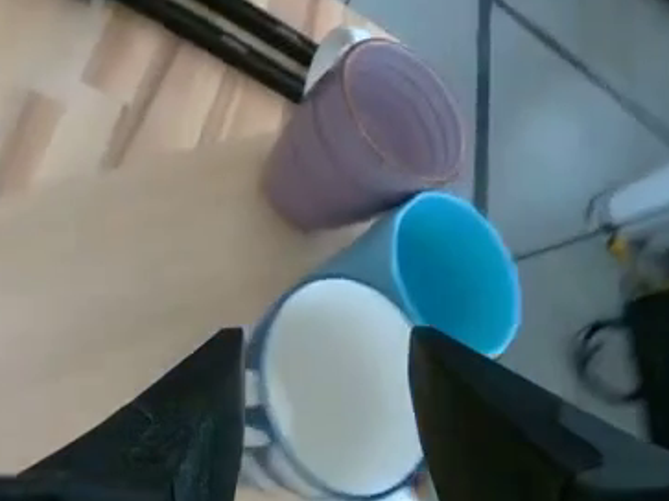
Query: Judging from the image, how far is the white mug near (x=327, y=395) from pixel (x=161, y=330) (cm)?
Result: Around 11.6 cm.
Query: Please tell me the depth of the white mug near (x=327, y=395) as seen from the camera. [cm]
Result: About 22.1 cm.
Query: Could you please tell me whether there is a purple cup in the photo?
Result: Yes, there is a purple cup in the photo.
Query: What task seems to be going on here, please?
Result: The gripper seems to be reaching for or grasping a mug with a white interior.
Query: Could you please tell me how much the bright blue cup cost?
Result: Sorry, I can't tell its price from the photo.
